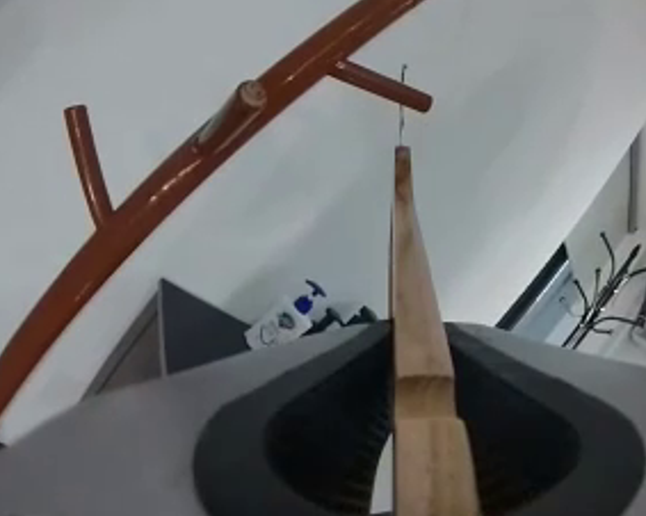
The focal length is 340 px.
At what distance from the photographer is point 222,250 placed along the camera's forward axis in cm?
62.4

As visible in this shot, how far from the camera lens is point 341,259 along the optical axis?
74.1 cm

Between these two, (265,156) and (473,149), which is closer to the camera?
(265,156)

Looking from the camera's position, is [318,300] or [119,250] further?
[318,300]

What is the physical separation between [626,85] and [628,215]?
1.638 metres

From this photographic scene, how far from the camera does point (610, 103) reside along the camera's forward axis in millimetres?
858

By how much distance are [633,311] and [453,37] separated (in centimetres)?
419.4

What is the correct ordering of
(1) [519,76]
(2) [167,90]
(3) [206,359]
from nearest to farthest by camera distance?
(2) [167,90] → (3) [206,359] → (1) [519,76]

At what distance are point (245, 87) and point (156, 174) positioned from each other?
122mm

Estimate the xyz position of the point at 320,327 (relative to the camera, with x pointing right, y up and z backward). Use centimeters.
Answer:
(-0.6, -14.3, -73.6)

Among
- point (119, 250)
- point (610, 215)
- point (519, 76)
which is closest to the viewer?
point (119, 250)

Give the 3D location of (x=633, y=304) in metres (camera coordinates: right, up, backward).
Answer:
(3.263, -0.738, -2.888)

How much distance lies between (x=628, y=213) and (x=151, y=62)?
2911mm

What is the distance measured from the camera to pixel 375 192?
676mm

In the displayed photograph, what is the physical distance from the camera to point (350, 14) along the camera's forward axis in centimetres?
22.0

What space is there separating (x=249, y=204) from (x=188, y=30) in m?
0.288

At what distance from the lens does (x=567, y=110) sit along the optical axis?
2.543 feet

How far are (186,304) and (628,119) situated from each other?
161.5 cm

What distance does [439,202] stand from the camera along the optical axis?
76.2 cm

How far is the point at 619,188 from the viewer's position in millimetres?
1644

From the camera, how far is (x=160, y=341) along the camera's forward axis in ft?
1.636

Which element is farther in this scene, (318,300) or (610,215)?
(610,215)

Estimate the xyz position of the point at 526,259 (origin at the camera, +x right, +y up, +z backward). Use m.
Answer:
(0.705, -0.034, -1.094)
